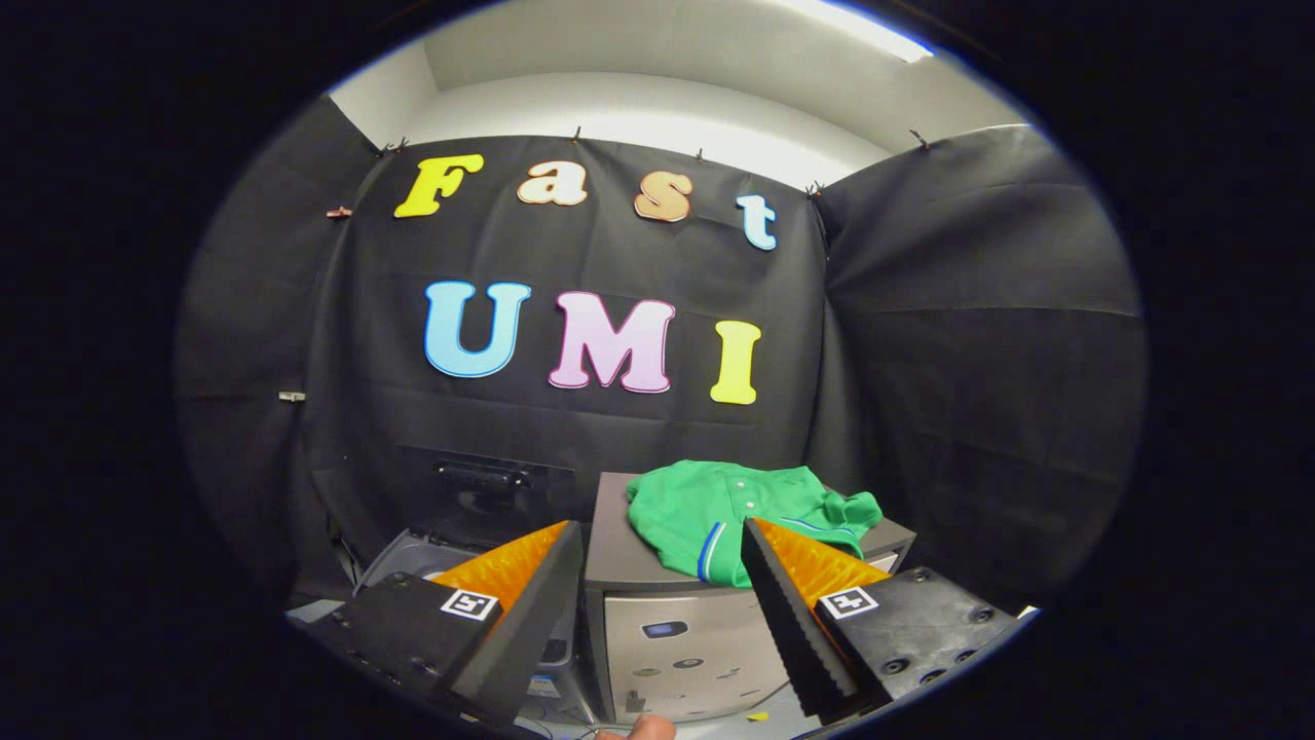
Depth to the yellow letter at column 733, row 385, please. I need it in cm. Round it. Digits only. 108
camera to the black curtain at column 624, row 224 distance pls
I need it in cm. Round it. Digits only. 96
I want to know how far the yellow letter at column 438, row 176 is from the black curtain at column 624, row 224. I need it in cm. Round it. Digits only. 74
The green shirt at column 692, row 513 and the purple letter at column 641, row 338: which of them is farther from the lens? purple letter
